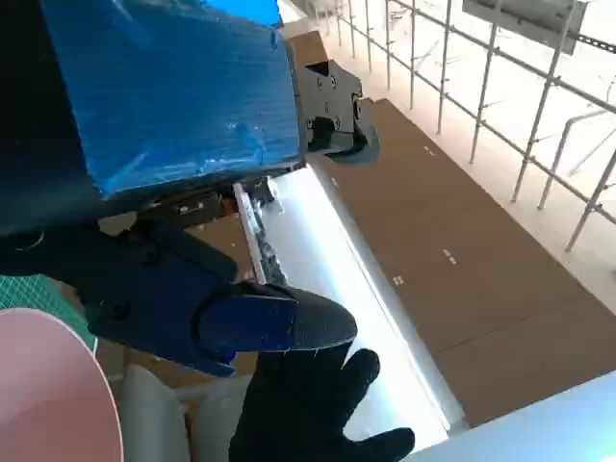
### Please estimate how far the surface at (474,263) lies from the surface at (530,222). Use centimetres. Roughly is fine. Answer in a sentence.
The surface at (530,222) lies at a distance from the surface at (474,263) of about 70 cm.

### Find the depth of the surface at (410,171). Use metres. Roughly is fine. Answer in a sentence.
In camera coordinates, the surface at (410,171) has a depth of 2.63 m.

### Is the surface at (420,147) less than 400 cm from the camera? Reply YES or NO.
YES

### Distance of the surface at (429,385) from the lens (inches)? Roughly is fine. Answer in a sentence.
From where the picture was taken, the surface at (429,385) is about 70 in away.

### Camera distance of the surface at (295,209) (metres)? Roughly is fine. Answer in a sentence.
The distance from the camera to the surface at (295,209) is 2.93 m.

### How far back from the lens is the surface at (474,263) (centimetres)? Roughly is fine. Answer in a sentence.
The z-distance from the camera to the surface at (474,263) is 204 cm.

